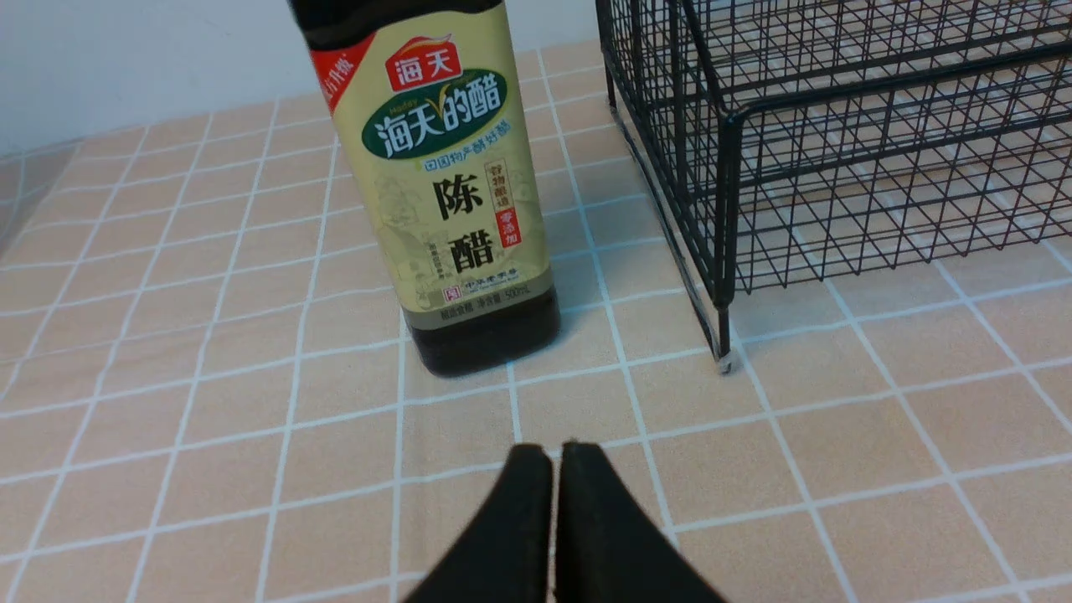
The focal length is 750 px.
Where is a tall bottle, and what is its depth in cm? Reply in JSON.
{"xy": [414, 65], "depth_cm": 22.6}
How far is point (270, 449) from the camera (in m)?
0.310
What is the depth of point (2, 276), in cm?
43.4
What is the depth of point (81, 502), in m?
0.302
